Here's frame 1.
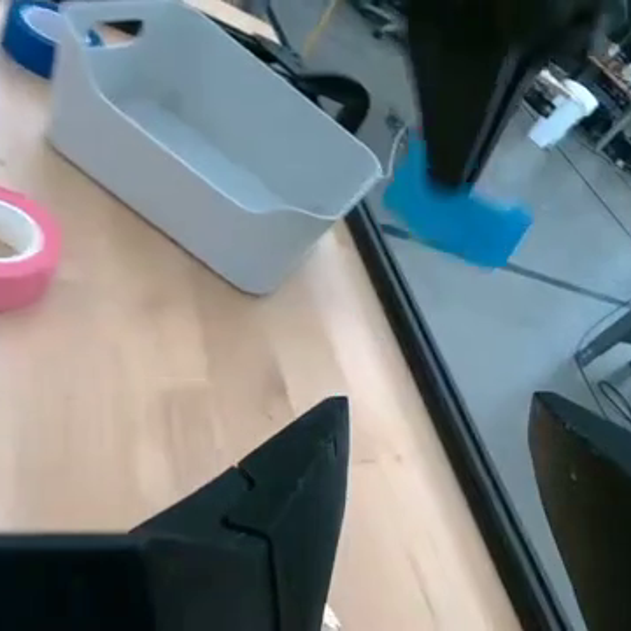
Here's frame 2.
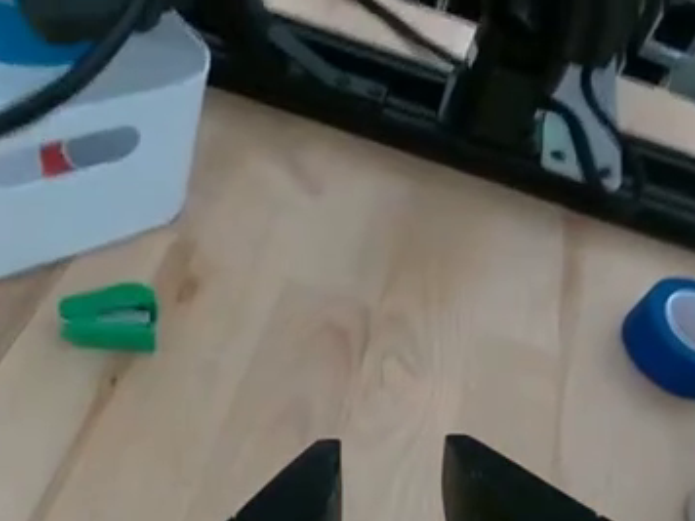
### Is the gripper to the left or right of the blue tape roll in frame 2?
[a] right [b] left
[b]

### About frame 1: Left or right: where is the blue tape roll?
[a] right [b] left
[b]

